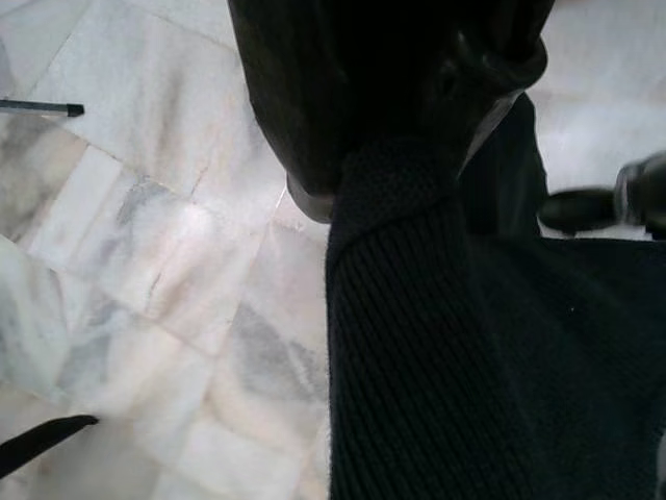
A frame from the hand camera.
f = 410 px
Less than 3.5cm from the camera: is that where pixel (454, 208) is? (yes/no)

no

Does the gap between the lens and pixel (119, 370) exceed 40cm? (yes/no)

yes

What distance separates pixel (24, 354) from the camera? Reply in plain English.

Relative to the camera, pixel (24, 354) sits at a depth of 94.6cm.

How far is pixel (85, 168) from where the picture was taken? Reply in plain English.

Pixel (85, 168) sits 89.3cm from the camera.

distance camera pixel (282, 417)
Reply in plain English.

In this image, the depth of pixel (282, 417) is roughly 78.0cm.

